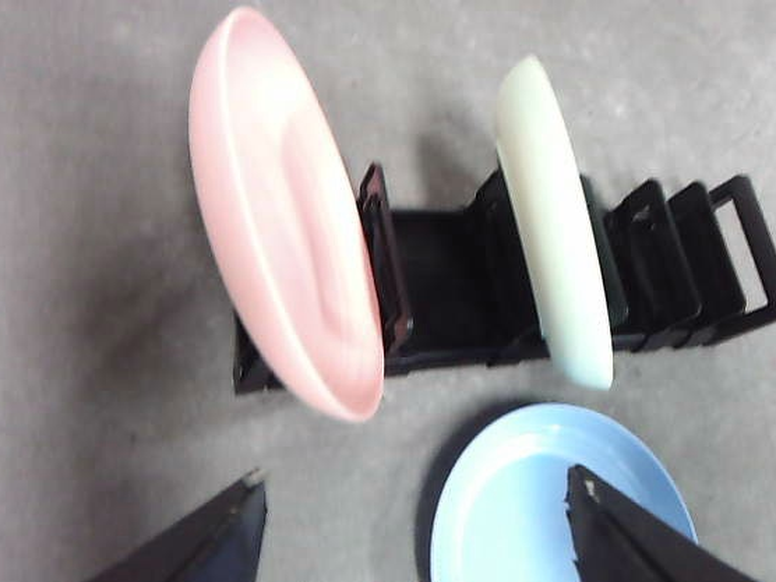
- Check the distance from my fingertips to the blue plate at (519, 546). Answer in cm. Answer in JSON.
- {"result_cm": 30.1}
- How far left or right should I steer the arm to line up with the rack at (436, 279) (cm)? Answer in JSON. Positive means right.
- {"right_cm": 1.1}
- Would the rack at (436, 279) remain out ahead of the end effector after it moves 20 cm forward? Answer in JSON.
- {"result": true}
